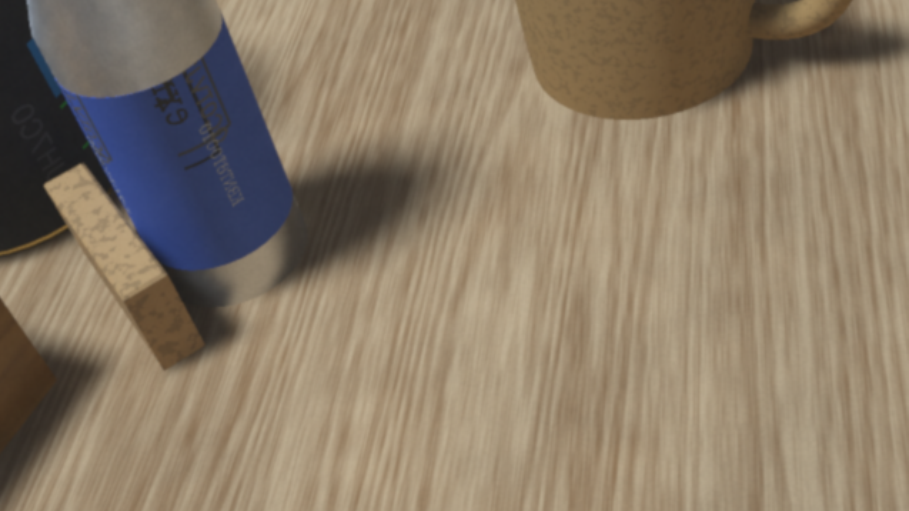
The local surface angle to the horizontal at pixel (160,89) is 89 degrees.
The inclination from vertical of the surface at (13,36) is 0 degrees.
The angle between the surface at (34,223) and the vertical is 0 degrees.
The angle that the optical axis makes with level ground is 45 degrees.
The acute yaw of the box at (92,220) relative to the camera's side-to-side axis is 55 degrees.
